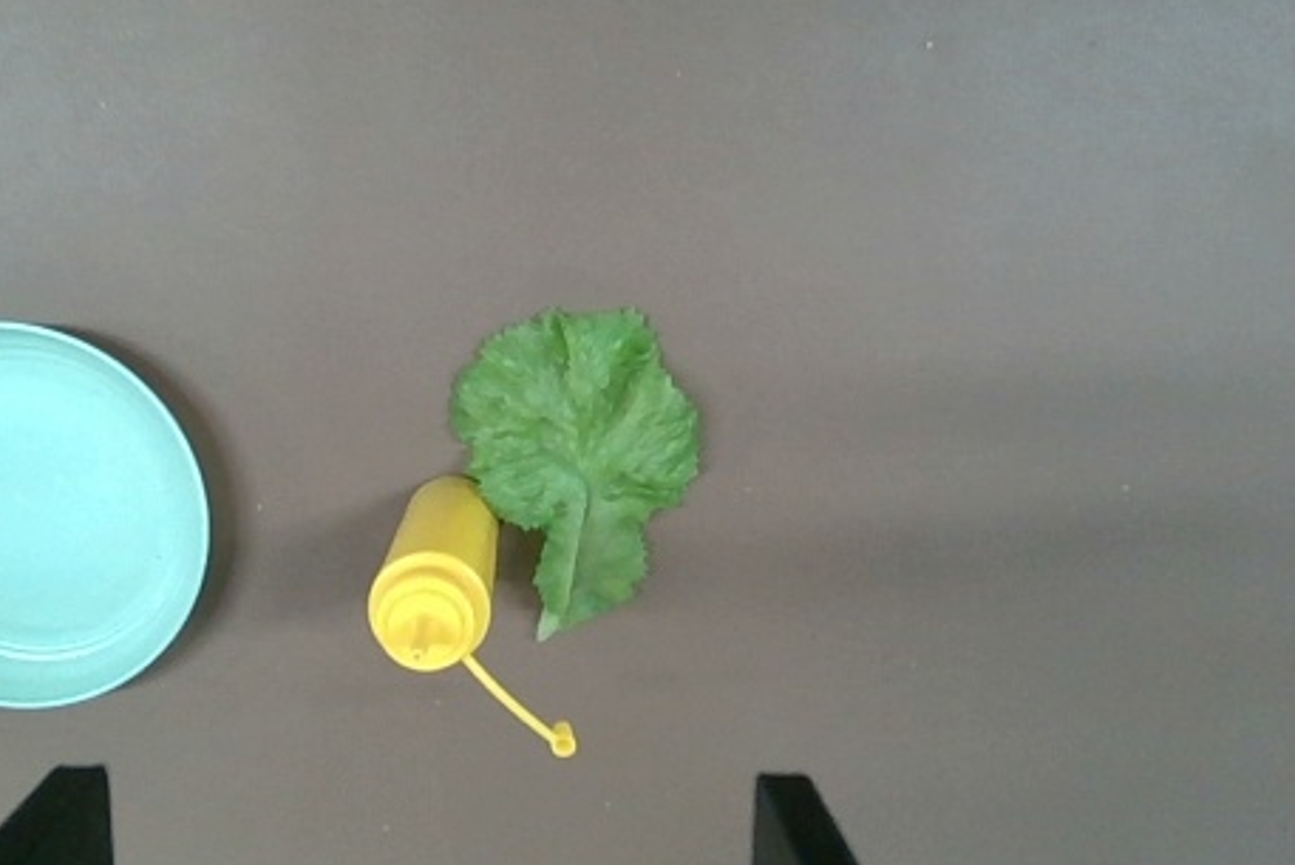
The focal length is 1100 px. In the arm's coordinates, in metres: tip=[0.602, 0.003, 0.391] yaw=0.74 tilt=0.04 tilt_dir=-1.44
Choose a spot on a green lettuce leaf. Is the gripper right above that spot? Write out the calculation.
Green lettuce leaf: pixel (579, 429)
Spot straight below the gripper: (500, 407)
Offset right in the image ~ 0.039 m
Offset up in the image ~ -0.011 m
Image right, in the arm's axes = (cos(yaw), sin(yaw)) = (cos(0.74), sin(0.74)) = (0.738, 0.674)
Image up, in the arm's axes = (-sin(yaw), cos(yaw)) = (-0.674, 0.738)
Move = offset right * image right + offset up * image up = 0.039 * (0.738, 0.674) + (-0.011) * (-0.674, 0.738) = (0.036, 0.018) m
Target = tip + move = (0.602, 0.003) + (0.036, 0.018) = (0.638, 0.021) m
Distance to move = sqrt(0.036**2 + 0.018**2) = 0.040 m
Lined up (within 0.02 m)? 0.040 >= 0.02, so no
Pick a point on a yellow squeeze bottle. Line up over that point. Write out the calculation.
Yellow squeeze bottle: pixel (434, 585)
Spot straight below the gripper: (500, 407)
Offset right in the image ~ -0.023 m
Offset up in the image ~ -0.047 m
Image right, in the arm's axes = (cos(yaw), sin(yaw)) = (cos(0.74), sin(0.74)) = (0.738, 0.674)
Image up, in the arm's axes = (-sin(yaw), cos(yaw)) = (-0.674, 0.738)
Move = offset right * image right + offset up * image up = -0.023 * (0.738, 0.674) + (-0.047) * (-0.674, 0.738) = (0.015, -0.050) m
Target = tip + move = (0.602, 0.003) + (0.015, -0.050) = (0.617, -0.047) m
Distance to move = sqrt(0.015**2 + (-0.050)**2) = 0.052 m
Lined up before moving (within 0.02 m)? 0.052 >= 0.02, so no
